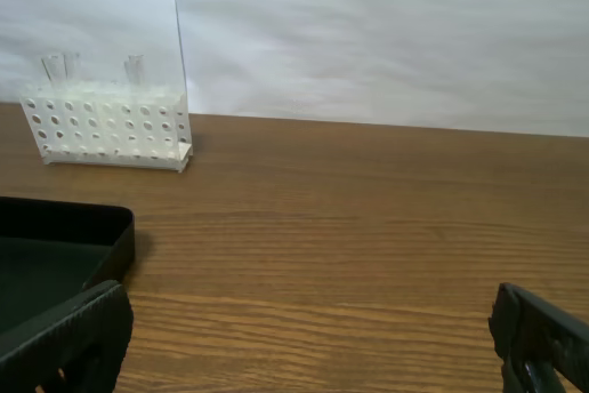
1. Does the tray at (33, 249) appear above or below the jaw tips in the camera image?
The tray at (33, 249) appears above the jaw tips in the camera image.
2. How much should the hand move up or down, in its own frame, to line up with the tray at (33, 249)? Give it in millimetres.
Move the gripper 132mm down.
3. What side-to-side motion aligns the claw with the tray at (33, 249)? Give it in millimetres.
Looks like 254mm left.
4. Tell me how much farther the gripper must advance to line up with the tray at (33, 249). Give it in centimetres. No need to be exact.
19cm along the approach axis.
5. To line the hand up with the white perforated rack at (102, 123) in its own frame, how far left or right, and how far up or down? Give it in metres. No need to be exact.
Move 0.25m left and 0.06m down.
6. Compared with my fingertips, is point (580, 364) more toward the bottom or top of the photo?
Point (580, 364) is closer to the bottom edge than the fingertips.
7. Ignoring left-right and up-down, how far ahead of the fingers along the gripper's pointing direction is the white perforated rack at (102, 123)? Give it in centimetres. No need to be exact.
About 35cm.
